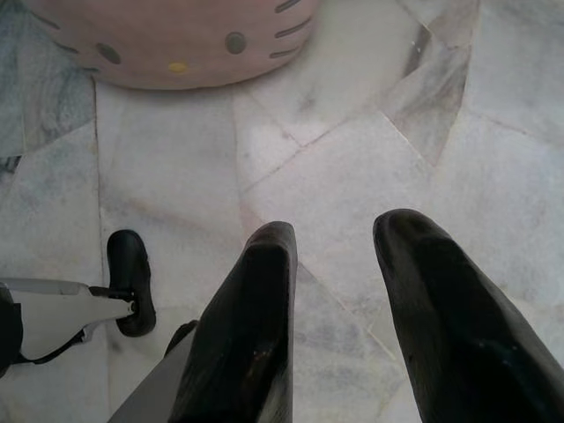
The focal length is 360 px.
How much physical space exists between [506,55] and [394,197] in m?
0.339

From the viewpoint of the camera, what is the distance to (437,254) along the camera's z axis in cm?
7.3

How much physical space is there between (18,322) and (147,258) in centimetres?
30.7

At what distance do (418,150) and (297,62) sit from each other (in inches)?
10.90

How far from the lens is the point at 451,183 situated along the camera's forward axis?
654 mm

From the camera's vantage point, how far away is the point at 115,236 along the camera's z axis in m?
0.636

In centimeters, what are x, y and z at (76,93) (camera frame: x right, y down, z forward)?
(-39.2, -21.6, 67.0)

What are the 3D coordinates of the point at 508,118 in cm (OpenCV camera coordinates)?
(41.4, -16.5, 65.7)

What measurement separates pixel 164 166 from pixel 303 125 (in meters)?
0.270

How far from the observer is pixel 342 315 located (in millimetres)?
648

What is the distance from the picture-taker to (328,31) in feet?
2.189

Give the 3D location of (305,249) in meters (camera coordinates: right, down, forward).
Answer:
(0.040, 0.077, 0.656)

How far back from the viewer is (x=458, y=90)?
2.165 ft

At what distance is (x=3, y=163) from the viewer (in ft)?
2.206

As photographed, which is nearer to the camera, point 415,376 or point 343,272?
point 415,376

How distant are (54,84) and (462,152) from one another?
775 millimetres

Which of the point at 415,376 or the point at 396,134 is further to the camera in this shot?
the point at 396,134

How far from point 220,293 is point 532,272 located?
75.2cm

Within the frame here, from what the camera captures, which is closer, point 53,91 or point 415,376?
point 415,376

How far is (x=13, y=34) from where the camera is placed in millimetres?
678

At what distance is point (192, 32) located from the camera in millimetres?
485
